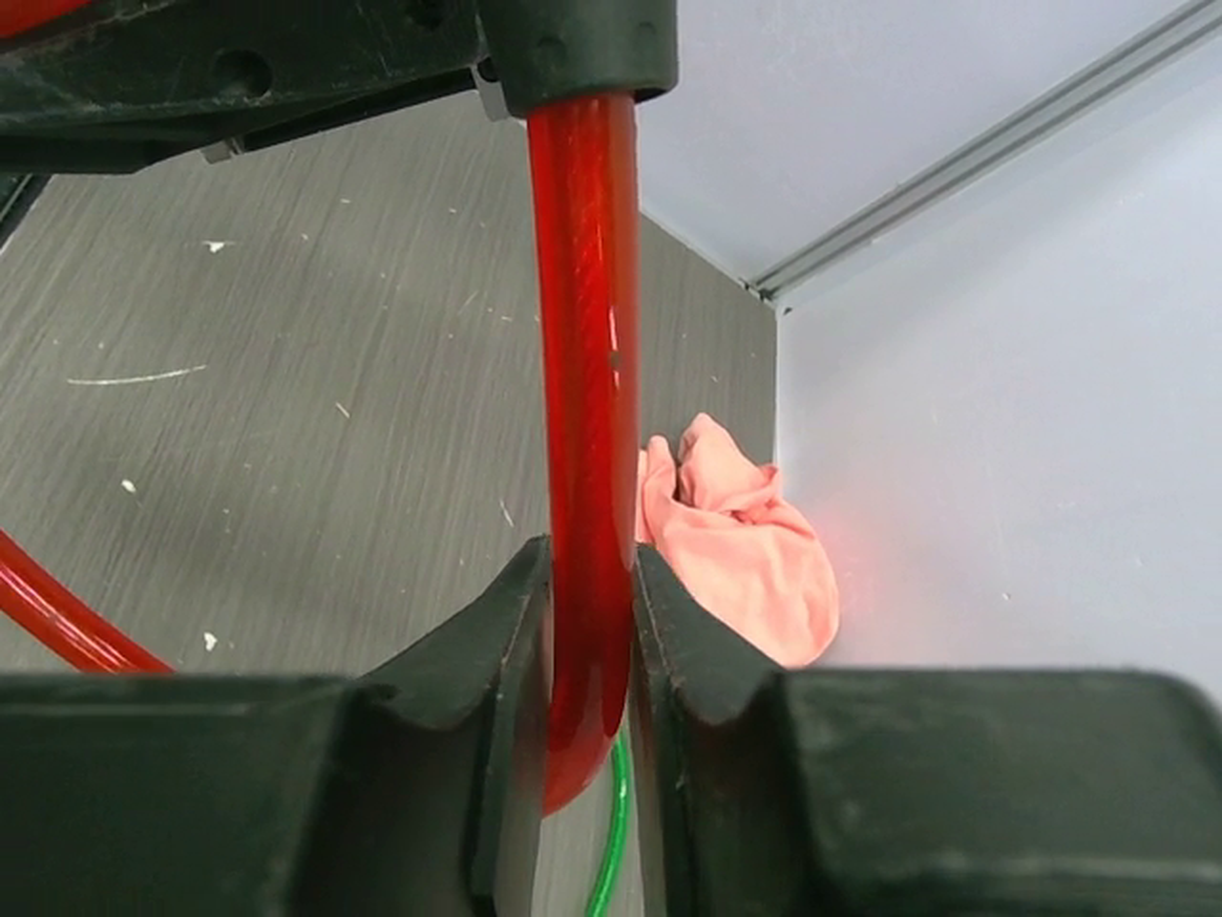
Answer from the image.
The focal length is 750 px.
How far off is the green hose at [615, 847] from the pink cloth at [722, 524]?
Approximately 27.5cm.
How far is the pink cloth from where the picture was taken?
Approximately 66.1cm.
